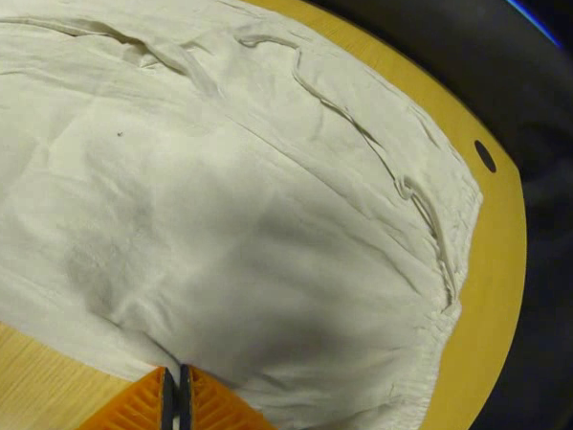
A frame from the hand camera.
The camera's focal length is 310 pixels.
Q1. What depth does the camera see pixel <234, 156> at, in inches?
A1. 6.8 in.

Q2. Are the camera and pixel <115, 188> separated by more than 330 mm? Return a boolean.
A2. False

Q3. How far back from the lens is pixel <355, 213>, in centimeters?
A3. 19.0 cm.

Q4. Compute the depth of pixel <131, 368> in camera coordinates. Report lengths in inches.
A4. 4.5 in.

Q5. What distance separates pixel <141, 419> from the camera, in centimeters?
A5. 7.6 cm.

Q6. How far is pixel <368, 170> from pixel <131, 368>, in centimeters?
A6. 20.0 cm.

